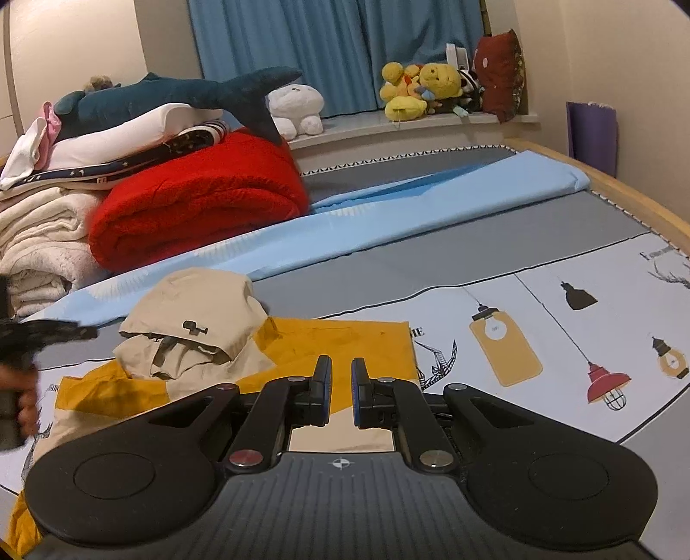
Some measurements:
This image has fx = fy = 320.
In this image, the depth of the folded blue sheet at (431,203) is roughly 26.9 inches.
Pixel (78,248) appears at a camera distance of 25.4 inches.
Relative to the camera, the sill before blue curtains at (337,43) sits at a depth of 53.1 inches.
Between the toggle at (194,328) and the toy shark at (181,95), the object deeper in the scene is the toy shark.
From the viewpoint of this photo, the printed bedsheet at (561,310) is 14.7 inches away.
